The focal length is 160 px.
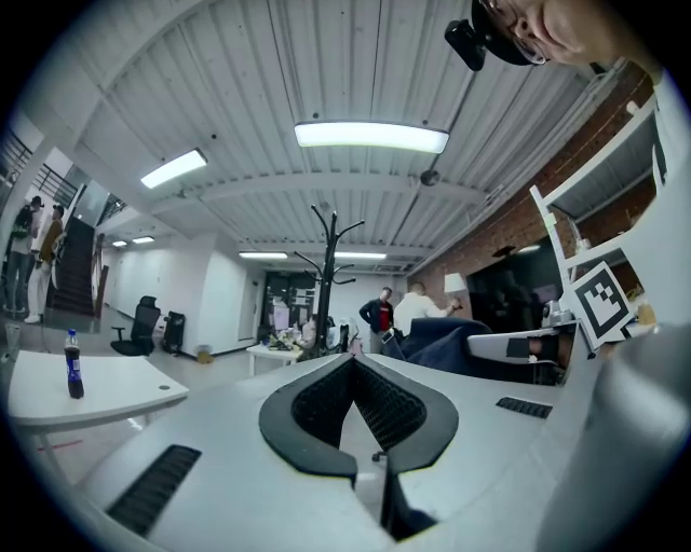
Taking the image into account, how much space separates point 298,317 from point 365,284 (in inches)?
98.09

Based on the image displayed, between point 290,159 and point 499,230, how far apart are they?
107.80 inches

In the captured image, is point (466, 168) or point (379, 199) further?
point (379, 199)

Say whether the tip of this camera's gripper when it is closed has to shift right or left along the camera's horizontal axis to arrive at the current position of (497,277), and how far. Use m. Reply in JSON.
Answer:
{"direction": "right", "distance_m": 1.526}

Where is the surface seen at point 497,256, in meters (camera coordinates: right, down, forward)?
(1.556, -0.200, 1.377)

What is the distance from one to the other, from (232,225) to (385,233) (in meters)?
3.252

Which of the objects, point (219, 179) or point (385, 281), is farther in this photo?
point (385, 281)

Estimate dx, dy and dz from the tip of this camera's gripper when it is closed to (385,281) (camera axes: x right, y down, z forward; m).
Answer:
(1.102, 0.163, 4.846)

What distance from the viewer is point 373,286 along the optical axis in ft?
16.168

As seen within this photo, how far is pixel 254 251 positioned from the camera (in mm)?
3441

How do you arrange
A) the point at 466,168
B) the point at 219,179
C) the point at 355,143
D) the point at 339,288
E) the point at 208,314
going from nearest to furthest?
1. the point at 355,143
2. the point at 466,168
3. the point at 219,179
4. the point at 208,314
5. the point at 339,288

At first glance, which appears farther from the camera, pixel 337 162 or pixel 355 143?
pixel 337 162

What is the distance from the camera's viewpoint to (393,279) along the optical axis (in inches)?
195.02

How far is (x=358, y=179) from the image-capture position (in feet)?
5.968

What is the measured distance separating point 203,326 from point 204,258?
1478mm

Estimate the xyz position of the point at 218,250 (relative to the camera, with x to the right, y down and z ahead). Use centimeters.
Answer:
(-300.0, -55.7, 312.7)

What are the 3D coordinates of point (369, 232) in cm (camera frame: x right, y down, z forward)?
(40.7, -87.7, 327.2)

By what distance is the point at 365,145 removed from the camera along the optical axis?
3.638 ft

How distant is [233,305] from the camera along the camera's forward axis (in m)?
3.654

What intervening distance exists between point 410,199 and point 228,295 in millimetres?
4367

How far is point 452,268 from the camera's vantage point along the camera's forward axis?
2.739 meters

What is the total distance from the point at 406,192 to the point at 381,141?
2.923ft

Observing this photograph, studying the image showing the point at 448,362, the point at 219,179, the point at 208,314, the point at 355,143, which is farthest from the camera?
the point at 208,314

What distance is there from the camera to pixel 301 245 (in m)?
3.762

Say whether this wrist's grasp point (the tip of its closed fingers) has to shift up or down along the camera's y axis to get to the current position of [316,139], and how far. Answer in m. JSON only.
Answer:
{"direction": "up", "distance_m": 1.131}

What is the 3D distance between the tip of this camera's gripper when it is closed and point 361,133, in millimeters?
1452

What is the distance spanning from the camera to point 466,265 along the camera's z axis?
2.336m
